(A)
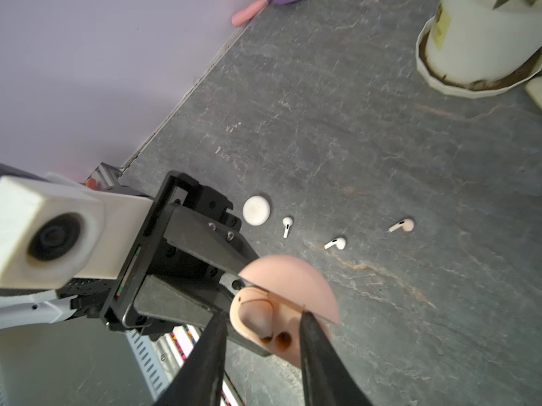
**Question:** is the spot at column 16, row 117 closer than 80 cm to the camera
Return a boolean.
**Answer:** true

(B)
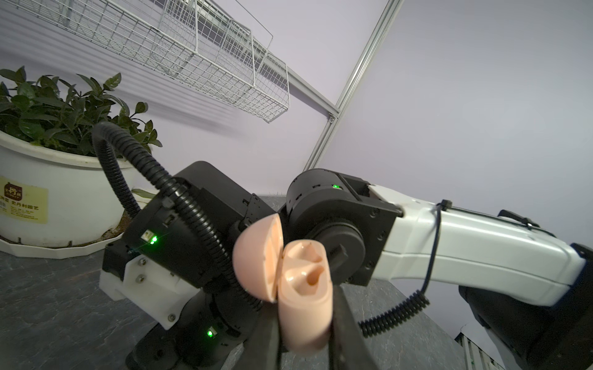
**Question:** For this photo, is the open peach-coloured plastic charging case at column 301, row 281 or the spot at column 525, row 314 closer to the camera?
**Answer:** Closer: the open peach-coloured plastic charging case at column 301, row 281

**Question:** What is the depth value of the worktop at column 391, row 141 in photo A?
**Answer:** Roughly 37.7 cm from the viewpoint.

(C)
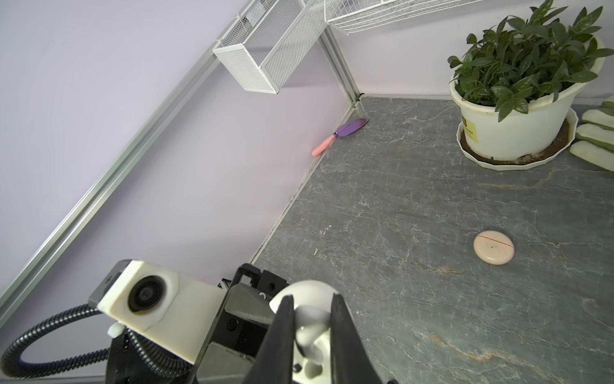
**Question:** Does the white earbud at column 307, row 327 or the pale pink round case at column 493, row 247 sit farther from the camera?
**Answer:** I'd go with the pale pink round case.

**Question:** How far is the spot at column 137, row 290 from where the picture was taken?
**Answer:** That's 13.7 cm.

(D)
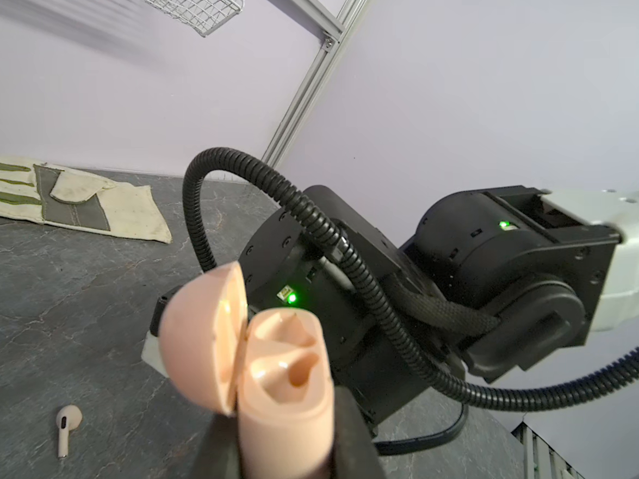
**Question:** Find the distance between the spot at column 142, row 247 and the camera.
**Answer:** The camera is 46.3 cm from the spot at column 142, row 247.

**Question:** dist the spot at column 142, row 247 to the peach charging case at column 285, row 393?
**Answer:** It comes to 44.8 cm.

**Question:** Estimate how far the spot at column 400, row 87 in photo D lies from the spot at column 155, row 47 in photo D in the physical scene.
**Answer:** I'd say 50.6 cm.

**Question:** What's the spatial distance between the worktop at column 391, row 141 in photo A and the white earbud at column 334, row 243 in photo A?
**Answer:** Roughly 18.1 cm.

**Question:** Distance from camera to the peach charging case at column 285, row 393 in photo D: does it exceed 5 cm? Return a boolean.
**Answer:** true

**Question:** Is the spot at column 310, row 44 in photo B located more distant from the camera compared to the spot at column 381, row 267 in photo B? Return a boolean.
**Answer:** true

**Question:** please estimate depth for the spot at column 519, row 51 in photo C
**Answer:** Roughly 27.9 cm from the viewpoint.

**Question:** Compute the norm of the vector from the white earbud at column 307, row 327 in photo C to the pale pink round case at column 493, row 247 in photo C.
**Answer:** About 38.7 cm, straight-line.

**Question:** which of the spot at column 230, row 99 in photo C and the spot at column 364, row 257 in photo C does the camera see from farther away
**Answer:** The spot at column 230, row 99 in photo C, by depth.

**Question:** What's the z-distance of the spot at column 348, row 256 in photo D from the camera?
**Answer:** I'd estimate 15.7 cm.

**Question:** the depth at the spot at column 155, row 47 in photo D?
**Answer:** Looks like 52.9 cm.

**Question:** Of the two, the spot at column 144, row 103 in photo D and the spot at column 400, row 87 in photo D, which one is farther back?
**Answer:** The farther one is the spot at column 400, row 87 in photo D.

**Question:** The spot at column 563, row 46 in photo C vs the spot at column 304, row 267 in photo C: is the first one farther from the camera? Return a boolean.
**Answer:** false

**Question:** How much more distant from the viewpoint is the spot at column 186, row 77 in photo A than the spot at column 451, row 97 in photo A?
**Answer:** 19.1 cm farther.

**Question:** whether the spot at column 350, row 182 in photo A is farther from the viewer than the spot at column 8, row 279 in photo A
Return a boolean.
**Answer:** true

